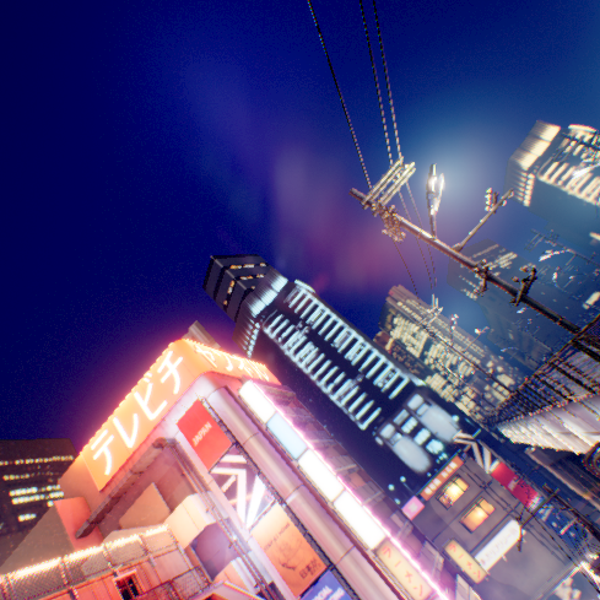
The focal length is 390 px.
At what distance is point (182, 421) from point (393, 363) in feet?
184

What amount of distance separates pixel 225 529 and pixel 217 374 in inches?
444

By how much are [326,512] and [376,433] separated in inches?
2088

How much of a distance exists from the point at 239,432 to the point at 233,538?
641cm

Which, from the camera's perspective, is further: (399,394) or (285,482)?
(399,394)

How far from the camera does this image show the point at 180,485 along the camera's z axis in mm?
27082

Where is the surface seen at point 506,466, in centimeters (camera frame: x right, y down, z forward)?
(2238, 1856, 4368)

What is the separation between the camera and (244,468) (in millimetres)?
24800

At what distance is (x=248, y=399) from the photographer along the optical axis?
29095 mm

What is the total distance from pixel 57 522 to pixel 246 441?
52.0 feet

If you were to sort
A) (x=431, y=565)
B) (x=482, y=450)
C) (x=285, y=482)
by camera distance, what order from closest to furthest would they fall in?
(x=285, y=482)
(x=431, y=565)
(x=482, y=450)

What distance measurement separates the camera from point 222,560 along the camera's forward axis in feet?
80.0

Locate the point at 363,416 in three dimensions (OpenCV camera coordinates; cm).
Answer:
(1205, 2300, 7571)

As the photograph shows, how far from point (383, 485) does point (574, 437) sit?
6067cm

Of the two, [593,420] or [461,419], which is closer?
[593,420]

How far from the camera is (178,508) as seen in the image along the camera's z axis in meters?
23.6

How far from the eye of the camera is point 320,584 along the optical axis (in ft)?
69.5

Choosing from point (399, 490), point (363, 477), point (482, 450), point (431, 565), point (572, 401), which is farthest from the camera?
point (399, 490)

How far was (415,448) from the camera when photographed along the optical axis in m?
70.9

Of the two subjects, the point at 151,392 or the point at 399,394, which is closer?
the point at 151,392

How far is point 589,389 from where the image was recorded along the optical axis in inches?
378

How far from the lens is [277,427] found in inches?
1086

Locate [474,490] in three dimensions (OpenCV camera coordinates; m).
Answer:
(18.42, 20.57, 42.21)
